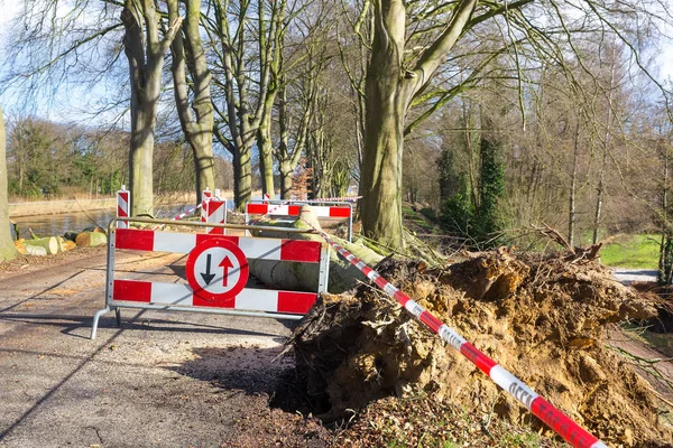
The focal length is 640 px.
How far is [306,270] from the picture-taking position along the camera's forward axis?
8.01m

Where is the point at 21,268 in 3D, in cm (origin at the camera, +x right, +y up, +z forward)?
(-563, -79, 1138)

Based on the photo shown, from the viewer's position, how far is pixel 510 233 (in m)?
6.55

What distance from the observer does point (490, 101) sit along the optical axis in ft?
66.6

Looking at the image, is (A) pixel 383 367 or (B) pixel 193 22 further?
(B) pixel 193 22

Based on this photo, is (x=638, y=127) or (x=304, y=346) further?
(x=638, y=127)

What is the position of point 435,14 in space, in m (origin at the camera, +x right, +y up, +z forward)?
(2.32, 4.91, 14.84)

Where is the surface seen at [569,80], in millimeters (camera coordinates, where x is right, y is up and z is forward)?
(3867, 2395, 10555)

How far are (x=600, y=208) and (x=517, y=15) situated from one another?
15.9 m

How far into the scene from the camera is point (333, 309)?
4371mm

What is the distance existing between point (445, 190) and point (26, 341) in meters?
32.9

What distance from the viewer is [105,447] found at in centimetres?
343

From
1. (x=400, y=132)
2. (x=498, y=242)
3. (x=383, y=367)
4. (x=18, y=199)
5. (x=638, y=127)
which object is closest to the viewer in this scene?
(x=383, y=367)

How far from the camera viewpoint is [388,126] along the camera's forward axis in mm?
10883

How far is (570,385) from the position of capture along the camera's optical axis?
3.80 m

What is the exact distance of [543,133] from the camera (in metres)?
10.9

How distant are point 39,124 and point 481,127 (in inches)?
1236

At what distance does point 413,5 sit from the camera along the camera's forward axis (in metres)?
15.6

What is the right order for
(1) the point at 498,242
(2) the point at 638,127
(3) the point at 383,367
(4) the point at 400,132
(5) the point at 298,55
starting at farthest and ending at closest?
(5) the point at 298,55 → (2) the point at 638,127 → (4) the point at 400,132 → (1) the point at 498,242 → (3) the point at 383,367

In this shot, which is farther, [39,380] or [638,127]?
[638,127]

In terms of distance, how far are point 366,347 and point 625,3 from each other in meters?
8.86

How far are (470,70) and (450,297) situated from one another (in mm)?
15509

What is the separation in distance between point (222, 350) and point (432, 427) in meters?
2.84
